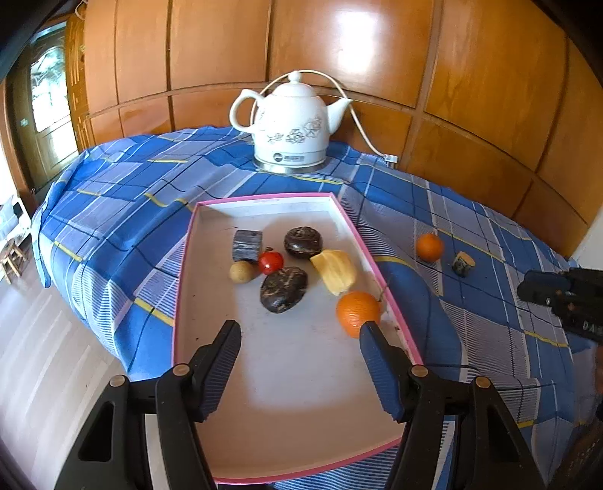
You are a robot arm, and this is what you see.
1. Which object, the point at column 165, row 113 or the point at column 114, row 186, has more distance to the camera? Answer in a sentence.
Of the point at column 165, row 113 and the point at column 114, row 186, the one with the larger depth is the point at column 165, row 113.
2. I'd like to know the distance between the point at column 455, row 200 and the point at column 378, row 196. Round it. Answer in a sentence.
The distance separating the point at column 455, row 200 and the point at column 378, row 196 is roughly 23 cm.
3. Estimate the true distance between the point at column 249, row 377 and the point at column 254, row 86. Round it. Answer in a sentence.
In the real scene, the point at column 249, row 377 and the point at column 254, row 86 are separated by 66 cm, point to point.
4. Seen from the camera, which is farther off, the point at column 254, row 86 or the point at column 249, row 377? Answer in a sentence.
Between the point at column 254, row 86 and the point at column 249, row 377, the greater distance from the camera belongs to the point at column 254, row 86.
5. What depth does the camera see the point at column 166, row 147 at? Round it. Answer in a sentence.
Looking through the camera, the point at column 166, row 147 is about 52 cm away.
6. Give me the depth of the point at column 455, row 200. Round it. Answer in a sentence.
The point at column 455, row 200 has a depth from the camera of 44 cm.
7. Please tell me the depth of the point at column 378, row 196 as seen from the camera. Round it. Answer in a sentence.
Relative to the camera, the point at column 378, row 196 sits at a depth of 38 cm.
